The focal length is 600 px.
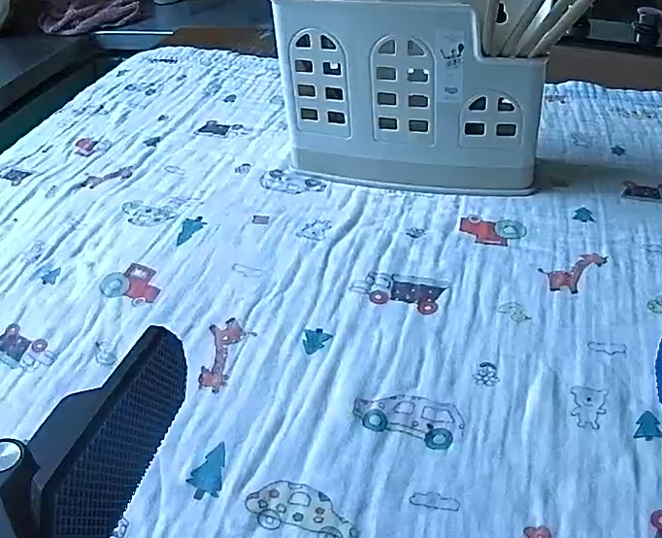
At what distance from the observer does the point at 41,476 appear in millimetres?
75

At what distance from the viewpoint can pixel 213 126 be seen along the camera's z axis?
0.546 m

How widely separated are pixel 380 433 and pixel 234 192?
242mm

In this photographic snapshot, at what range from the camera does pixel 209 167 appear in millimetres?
488

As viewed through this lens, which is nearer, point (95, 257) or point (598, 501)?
point (598, 501)

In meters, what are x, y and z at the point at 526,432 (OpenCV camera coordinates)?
(0.091, 0.082, 0.272)

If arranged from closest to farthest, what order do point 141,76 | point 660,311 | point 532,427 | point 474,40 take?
point 532,427, point 660,311, point 474,40, point 141,76

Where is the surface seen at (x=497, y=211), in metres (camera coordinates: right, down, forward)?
(0.117, -0.040, 0.411)

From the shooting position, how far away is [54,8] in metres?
0.883

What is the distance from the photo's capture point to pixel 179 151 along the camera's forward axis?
0.514m

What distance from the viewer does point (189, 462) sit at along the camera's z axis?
278 mm

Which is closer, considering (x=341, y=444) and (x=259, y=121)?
(x=341, y=444)

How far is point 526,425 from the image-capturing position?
274 millimetres

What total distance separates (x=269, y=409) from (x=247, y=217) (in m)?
0.166

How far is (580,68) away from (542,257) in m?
0.362

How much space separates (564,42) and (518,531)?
2.191 ft

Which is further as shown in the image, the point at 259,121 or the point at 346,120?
the point at 259,121

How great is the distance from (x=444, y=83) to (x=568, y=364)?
0.201 m

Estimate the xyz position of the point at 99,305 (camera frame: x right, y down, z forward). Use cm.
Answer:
(-14.9, 2.7, 36.6)

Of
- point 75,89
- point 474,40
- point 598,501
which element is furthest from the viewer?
point 75,89

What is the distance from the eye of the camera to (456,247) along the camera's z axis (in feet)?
1.248

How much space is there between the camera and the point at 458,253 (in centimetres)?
37.4

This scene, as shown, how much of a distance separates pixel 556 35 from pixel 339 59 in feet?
0.486
